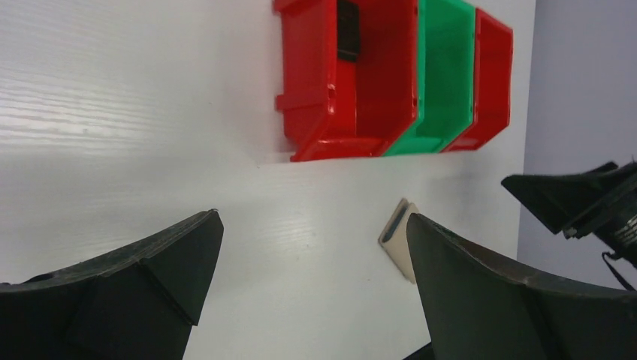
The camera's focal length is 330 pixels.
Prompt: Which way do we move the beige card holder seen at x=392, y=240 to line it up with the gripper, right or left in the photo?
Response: Left.

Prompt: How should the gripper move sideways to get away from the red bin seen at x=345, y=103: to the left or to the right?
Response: Left.

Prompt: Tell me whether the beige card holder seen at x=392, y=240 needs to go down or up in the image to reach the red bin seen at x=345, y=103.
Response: Up.

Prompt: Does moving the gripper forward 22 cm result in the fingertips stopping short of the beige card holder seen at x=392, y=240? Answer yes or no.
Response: No.

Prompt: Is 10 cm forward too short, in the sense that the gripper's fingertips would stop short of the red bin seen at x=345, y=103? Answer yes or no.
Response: Yes.

